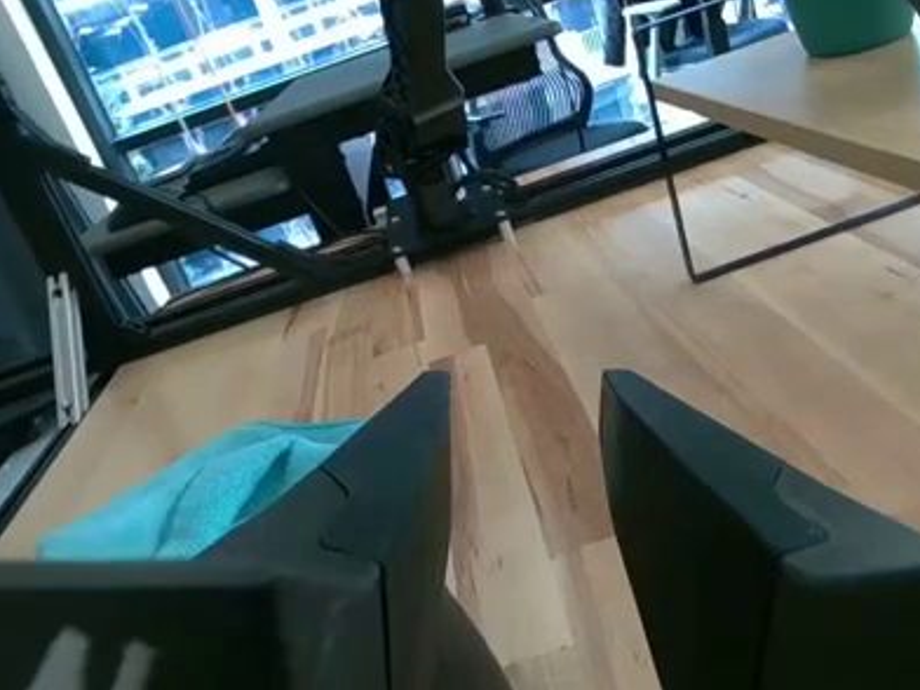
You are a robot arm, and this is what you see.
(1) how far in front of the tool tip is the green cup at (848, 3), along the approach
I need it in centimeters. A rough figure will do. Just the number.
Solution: 31
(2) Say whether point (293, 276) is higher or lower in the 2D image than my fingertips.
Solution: higher
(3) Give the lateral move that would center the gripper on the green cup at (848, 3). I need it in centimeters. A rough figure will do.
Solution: 18 right
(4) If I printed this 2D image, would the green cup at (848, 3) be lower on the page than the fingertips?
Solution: no
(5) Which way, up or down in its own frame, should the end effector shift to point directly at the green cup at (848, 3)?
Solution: up
